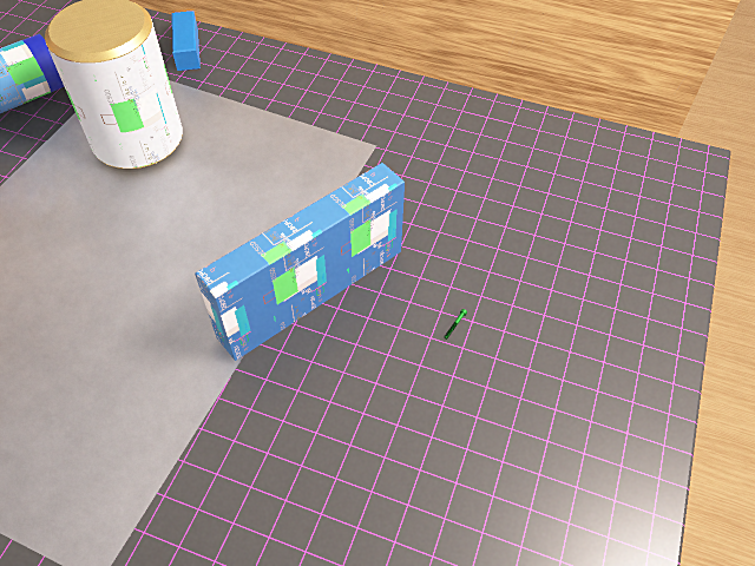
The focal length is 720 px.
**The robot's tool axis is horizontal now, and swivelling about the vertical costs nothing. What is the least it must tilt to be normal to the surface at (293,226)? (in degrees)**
90 degrees

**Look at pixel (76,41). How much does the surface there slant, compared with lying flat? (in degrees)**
0 degrees

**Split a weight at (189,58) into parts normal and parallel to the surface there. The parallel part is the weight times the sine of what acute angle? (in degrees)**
90 degrees

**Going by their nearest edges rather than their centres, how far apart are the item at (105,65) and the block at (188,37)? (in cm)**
5 cm

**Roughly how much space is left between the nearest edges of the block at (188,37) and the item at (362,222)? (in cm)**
25 cm

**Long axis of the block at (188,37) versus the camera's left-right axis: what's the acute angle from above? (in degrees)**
80 degrees

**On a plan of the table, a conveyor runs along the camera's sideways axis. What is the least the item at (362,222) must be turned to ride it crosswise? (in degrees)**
50 degrees

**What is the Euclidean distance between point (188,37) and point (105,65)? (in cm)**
17 cm

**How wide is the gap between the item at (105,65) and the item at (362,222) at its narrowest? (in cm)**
17 cm

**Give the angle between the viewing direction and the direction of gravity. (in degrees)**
36 degrees

